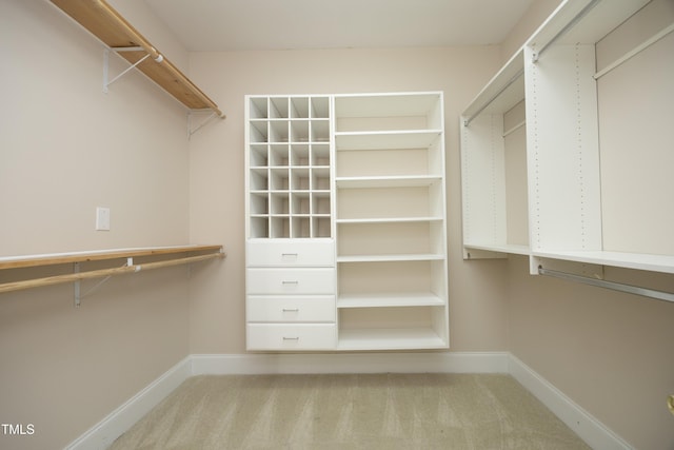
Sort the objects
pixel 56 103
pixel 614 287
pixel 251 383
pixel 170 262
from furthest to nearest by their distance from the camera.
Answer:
pixel 251 383 > pixel 170 262 > pixel 56 103 > pixel 614 287

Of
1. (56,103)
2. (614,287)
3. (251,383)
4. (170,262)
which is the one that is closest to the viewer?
(614,287)

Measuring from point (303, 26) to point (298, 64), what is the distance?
1.01 ft

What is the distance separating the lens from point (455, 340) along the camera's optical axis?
2.37 m

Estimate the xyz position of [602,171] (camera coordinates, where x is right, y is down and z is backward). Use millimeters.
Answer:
(1262, -255, -1427)

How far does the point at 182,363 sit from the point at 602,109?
3.05m

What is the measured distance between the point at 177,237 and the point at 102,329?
0.84 metres

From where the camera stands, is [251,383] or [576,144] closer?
[576,144]

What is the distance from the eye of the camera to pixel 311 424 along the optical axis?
1.75 m

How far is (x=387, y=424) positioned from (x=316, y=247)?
44.7 inches

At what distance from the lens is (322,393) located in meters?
2.08

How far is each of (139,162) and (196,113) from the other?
792 millimetres

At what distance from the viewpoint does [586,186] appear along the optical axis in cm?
144

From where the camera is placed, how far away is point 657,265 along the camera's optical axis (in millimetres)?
861

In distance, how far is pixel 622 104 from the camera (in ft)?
4.39

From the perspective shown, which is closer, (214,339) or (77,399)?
(77,399)

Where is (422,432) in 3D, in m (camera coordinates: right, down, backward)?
(0.48, 1.15, -1.66)

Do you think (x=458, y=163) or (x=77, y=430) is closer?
(x=77, y=430)

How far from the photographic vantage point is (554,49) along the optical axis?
145 cm

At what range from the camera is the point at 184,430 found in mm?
1711

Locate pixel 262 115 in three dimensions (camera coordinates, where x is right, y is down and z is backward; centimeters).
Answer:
(-59, -86, -237)

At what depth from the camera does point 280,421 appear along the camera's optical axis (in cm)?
178

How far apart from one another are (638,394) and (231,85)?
311 centimetres
